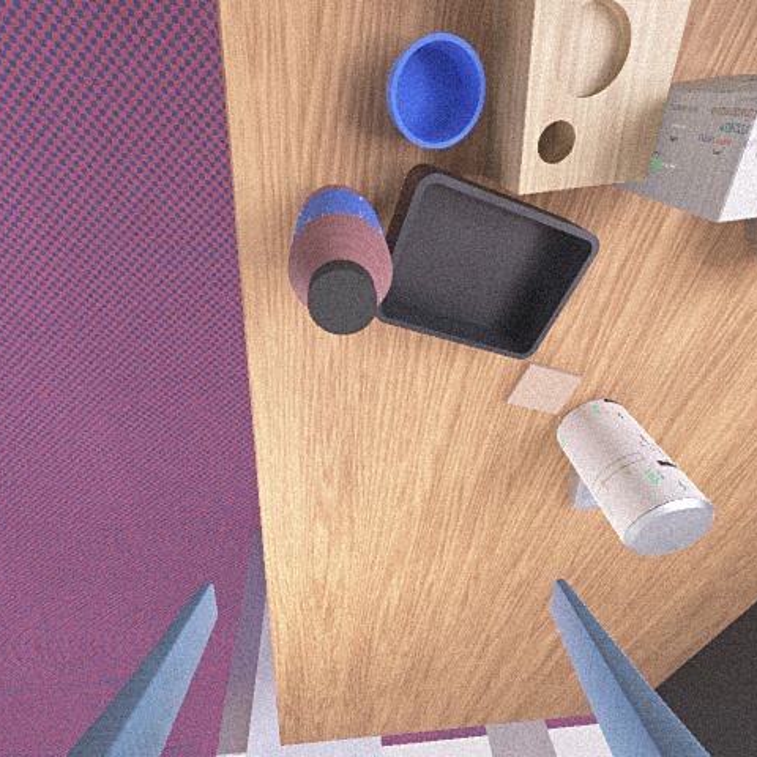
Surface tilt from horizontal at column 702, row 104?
90°

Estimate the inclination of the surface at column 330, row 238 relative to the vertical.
28°

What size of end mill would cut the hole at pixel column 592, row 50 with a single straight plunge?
4 cm

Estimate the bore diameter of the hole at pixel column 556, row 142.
2 cm

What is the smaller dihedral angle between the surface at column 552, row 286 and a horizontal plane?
90°

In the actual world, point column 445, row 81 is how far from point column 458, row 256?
10 cm

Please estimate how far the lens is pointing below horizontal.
55°

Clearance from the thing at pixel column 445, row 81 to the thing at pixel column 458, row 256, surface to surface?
1 cm

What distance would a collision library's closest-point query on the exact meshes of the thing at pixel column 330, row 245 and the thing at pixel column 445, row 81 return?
4 cm

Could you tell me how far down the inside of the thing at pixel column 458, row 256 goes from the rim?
3 cm

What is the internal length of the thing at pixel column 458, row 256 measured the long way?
12 cm

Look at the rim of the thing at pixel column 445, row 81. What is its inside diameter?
4 cm

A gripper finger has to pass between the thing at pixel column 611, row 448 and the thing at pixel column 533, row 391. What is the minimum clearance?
1 cm

